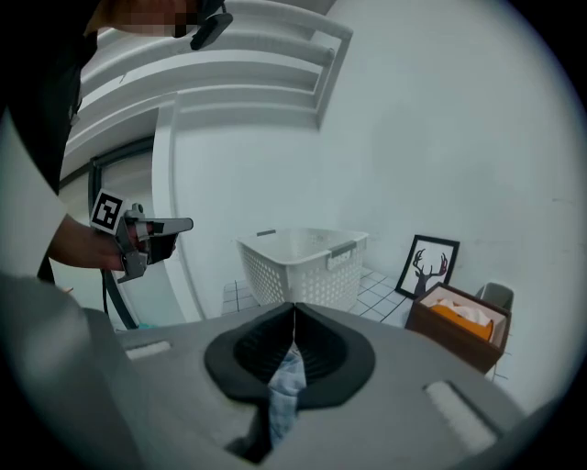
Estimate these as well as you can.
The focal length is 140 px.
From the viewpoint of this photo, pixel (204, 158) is 65.8 centimetres away.
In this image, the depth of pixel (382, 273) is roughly 55.2 centimetres.
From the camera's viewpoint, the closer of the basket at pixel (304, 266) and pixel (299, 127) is the basket at pixel (304, 266).
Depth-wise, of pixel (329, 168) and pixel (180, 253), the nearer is pixel (180, 253).
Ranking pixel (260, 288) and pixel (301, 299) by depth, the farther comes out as pixel (260, 288).
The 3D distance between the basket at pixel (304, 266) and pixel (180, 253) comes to 80.8 centimetres.
